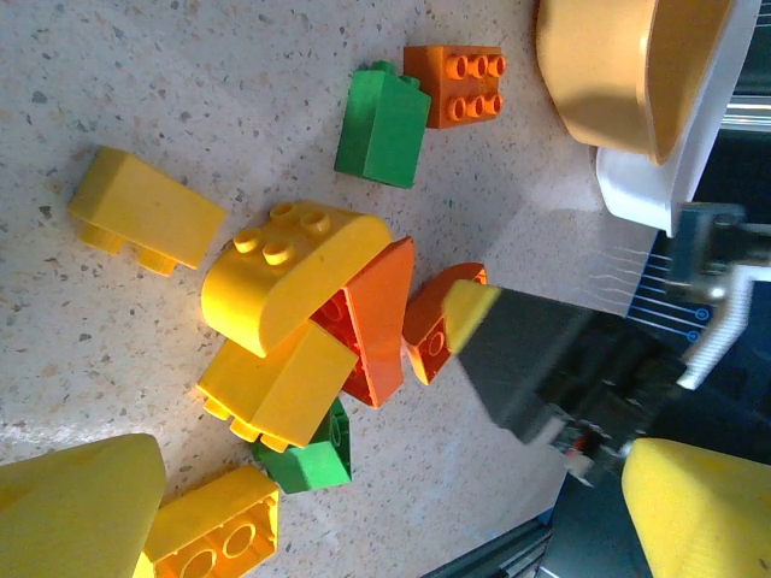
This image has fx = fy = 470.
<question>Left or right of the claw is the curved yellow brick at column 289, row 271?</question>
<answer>left</answer>
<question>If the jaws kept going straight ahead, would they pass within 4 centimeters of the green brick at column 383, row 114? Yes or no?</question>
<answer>no</answer>
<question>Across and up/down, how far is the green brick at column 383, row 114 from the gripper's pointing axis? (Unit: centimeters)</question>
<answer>left by 0.4 centimeters, then up by 5.1 centimeters</answer>
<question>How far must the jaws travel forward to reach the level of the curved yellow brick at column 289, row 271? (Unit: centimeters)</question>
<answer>5.8 centimeters</answer>
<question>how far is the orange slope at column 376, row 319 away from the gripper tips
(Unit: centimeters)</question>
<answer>8.7 centimeters</answer>
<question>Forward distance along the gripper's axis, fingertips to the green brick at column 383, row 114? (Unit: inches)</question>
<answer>4.5 inches</answer>
